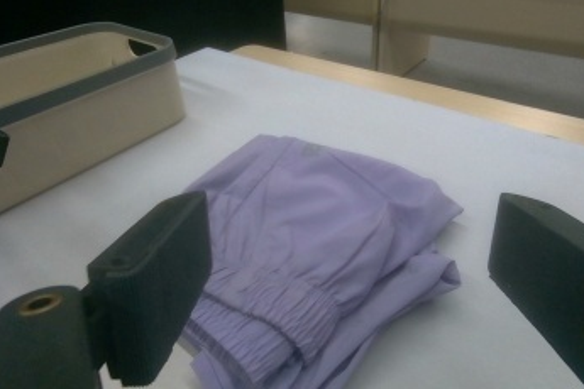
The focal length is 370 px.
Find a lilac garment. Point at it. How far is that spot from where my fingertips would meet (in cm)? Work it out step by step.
Where the fingertips would meet: at (345, 207), depth ≈ 11.2 cm
Lilac garment: at (322, 215), depth ≈ 28.8 cm
Ahead = object depth − fingertip depth = 28.8 − 11.2 = 17.6 cm
Right of the fingertips ≈ -0.4 cm
Down from the fingertips ≈ 1.7 cm
Straight-line distance = √(ahead² + right² + down²) = √(17.6² + (-0.4)² + 1.7²) = 17.7 cm
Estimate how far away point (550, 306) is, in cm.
7.6
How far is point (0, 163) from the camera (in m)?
0.244
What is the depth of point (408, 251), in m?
0.247
